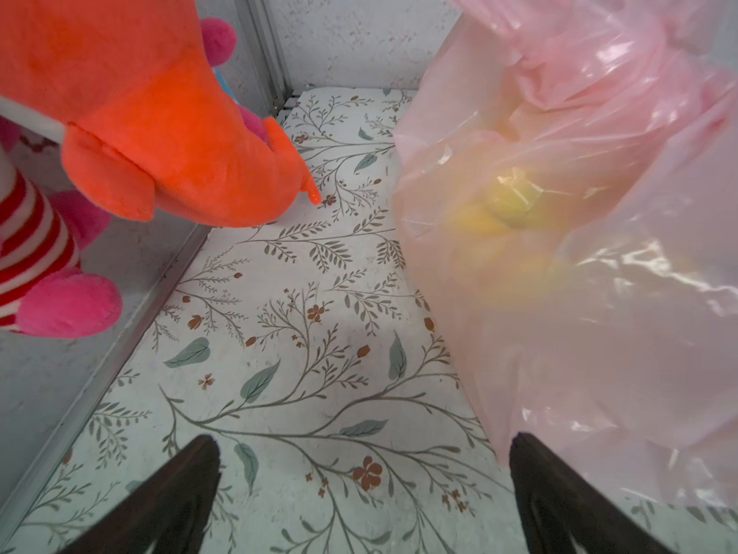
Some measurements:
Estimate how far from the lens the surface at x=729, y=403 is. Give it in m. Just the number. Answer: 0.098
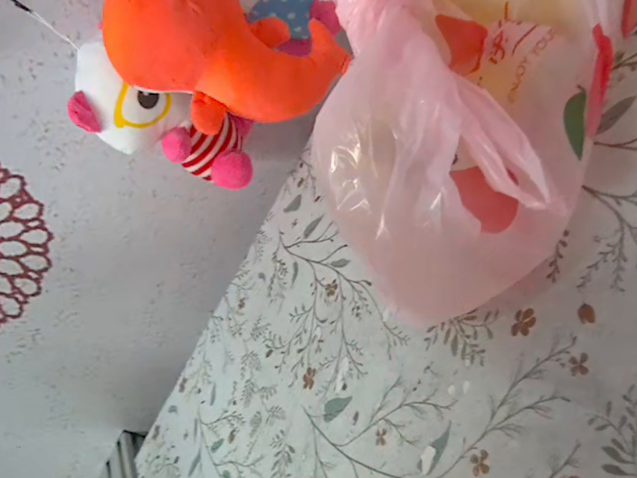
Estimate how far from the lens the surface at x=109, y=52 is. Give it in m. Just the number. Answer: 0.545
